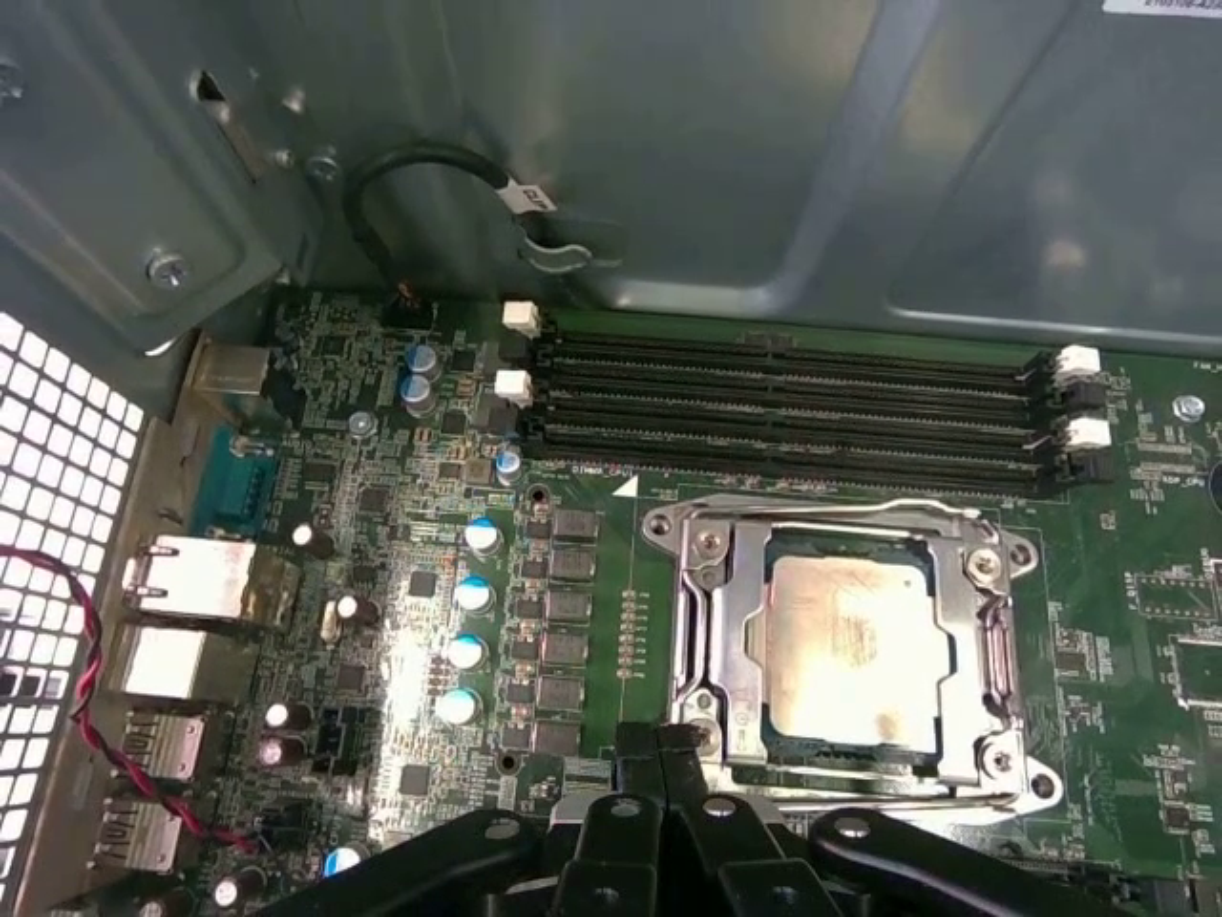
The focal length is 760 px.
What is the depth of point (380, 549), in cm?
19.4
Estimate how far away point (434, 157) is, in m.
0.16
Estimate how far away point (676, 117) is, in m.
0.15
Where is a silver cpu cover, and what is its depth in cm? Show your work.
Location: (846, 667)
Edges: (672, 655), (1015, 662)
Span in pixels = √((1015 − 672)² + (662 − 655)²) = 343 px
True span ≈ 8.3 cm
Distance from the camera = focal length × true span / span in pixels = 760 × 8.3 / 343 = 18.4 cm
